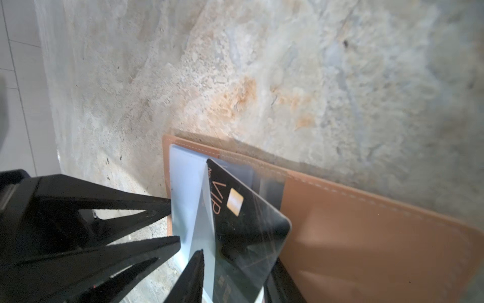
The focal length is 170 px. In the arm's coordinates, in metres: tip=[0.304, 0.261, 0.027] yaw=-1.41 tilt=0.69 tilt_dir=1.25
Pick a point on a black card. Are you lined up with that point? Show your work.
Black card: at (248, 230)
Going straight down, the gripper lands at: (235, 257)
Error right in the picture: about 0.012 m
Error up in the picture: about 0.021 m
Picture right, in the arm's axes = (cos(yaw), sin(yaw)) = (cos(-1.41), sin(-1.41)) = (0.160, -0.987)
Picture up, in the arm's axes = (-sin(yaw), cos(yaw)) = (0.987, 0.160)
Move = error right * picture right + error up * picture up = 0.012 * (0.160, -0.987) + 0.021 * (0.987, 0.160) = (0.023, -0.008) m
New position = tip + move = (0.304, 0.261) + (0.023, -0.008) = (0.327, 0.253) m
Length of the move = sqrt(0.023^2 + (-0.008)^2) = 0.024 m
Lined up (within 0.02 m)? 0.024 >= 0.02, so no
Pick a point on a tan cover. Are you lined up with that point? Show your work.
Tan cover: at (367, 236)
Going straight down, the gripper lands at: (235, 257)
Error right in the picture: about 0.057 m
Error up in the picture: about 0.026 m
Picture right, in the arm's axes = (cos(yaw), sin(yaw)) = (cos(-1.41), sin(-1.41)) = (0.160, -0.987)
Picture up, in the arm's axes = (-sin(yaw), cos(yaw)) = (0.987, 0.160)
Move = error right * picture right + error up * picture up = 0.057 * (0.160, -0.987) + 0.026 * (0.987, 0.160) = (0.035, -0.052) m
New position = tip + move = (0.304, 0.261) + (0.035, -0.052) = (0.339, 0.209) m
Length of the move = sqrt(0.035^2 + (-0.052)^2) = 0.063 m
Lined up (within 0.02 m)? 0.063 >= 0.02, so no
